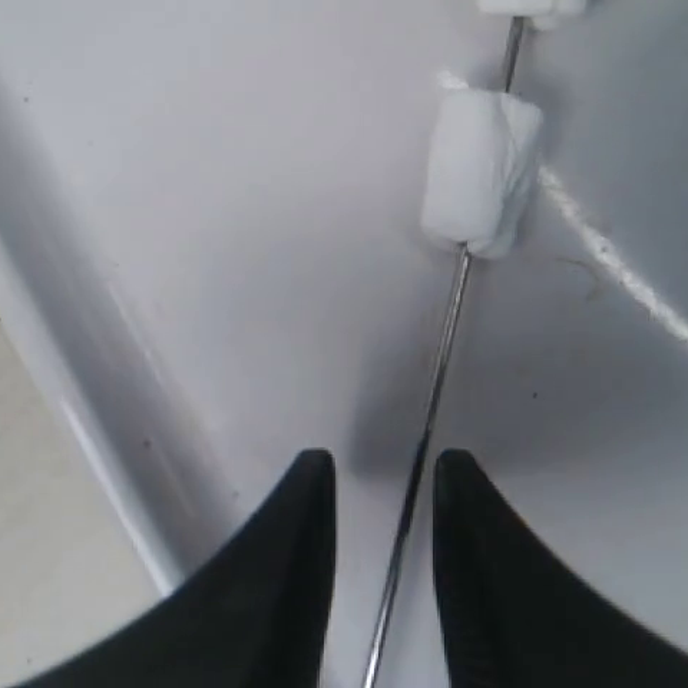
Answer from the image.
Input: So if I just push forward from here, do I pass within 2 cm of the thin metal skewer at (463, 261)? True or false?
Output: False
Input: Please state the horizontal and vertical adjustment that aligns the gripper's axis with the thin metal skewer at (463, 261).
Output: Right 0.6 in / up 1.3 in
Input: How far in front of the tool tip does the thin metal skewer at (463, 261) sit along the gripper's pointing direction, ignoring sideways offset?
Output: 1.2 in
